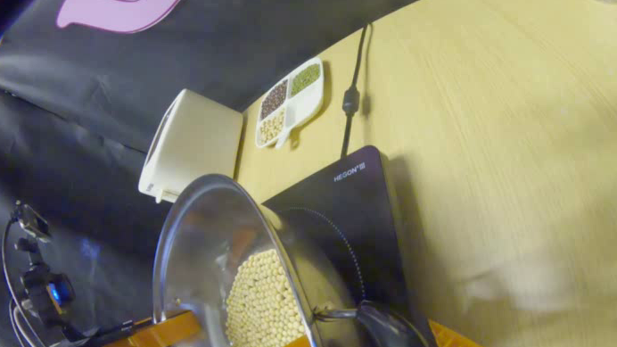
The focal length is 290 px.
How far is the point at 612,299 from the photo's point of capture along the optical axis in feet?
0.262

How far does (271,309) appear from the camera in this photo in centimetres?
21.0

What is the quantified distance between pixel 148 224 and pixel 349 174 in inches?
31.84

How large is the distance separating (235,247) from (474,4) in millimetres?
437

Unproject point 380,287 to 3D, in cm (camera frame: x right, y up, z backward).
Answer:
(4.7, -8.9, -17.7)

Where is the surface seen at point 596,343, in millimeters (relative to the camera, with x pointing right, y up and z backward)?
(172, -116, -73)

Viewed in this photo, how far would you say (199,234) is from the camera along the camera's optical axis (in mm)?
269

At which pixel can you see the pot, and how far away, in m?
(233, 284), 0.263 m

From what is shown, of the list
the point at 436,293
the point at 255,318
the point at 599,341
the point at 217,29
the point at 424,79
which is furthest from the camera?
the point at 217,29

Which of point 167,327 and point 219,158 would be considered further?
point 219,158

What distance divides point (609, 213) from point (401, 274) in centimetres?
15.6

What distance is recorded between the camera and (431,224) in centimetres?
21.1

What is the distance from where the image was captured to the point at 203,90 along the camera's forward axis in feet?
1.805

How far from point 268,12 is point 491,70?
0.352 metres

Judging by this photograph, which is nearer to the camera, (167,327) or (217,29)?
(167,327)

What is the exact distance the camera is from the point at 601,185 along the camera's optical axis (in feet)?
0.380

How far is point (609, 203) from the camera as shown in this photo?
10.7 cm

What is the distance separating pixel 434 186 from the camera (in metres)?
0.223
